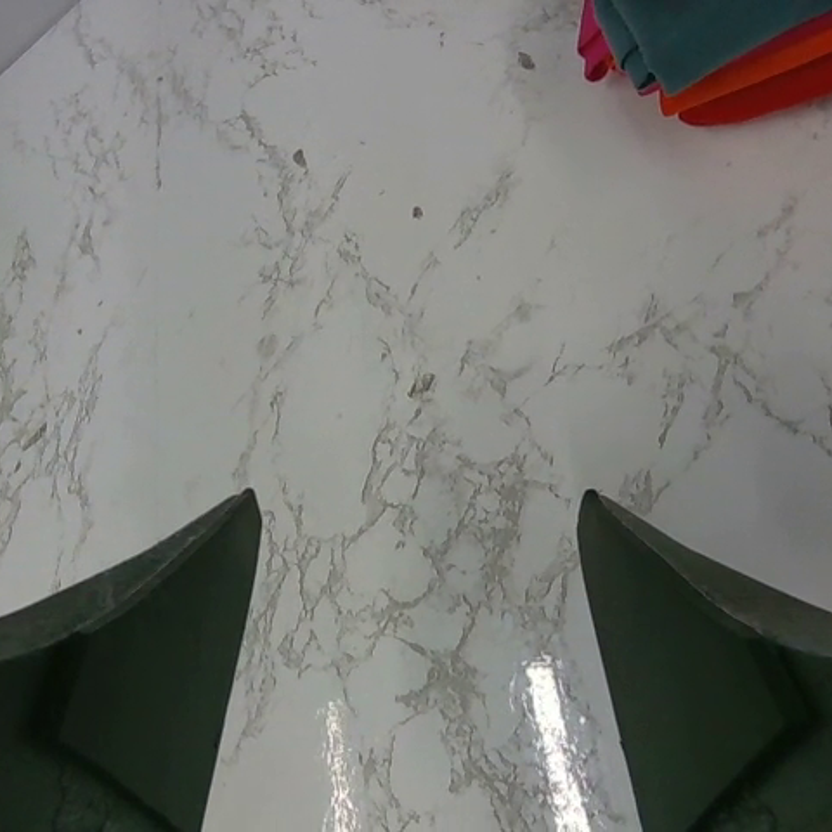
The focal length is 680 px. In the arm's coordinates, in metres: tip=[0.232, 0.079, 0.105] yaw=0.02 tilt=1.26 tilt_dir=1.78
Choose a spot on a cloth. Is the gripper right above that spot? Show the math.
Cloth: at (668, 42)
Where the gripper would land: (568, 561)
Offset right in the picture ≈ 0.065 m
Offset up in the picture ≈ 0.129 m
Picture right, in the arm's axes = (cos(yaw), sin(yaw)) = (cos(0.02), sin(0.02)) = (1.000, 0.020)
Picture up, in the arm's axes = (-sin(yaw), cos(yaw)) = (-0.020, 1.000)
Move = offset right · picture right + offset up · picture up = 0.065 · (1.000, 0.020) + 0.129 · (-0.020, 1.000) = (0.062, 0.130) m
New position = tip + move = (0.232, 0.079) + (0.062, 0.130) = (0.294, 0.209) m
Distance to move = √(0.062² + 0.130²) = 0.144 m
Lined up (within 0.02 m)? 0.144 ≥ 0.02, so no
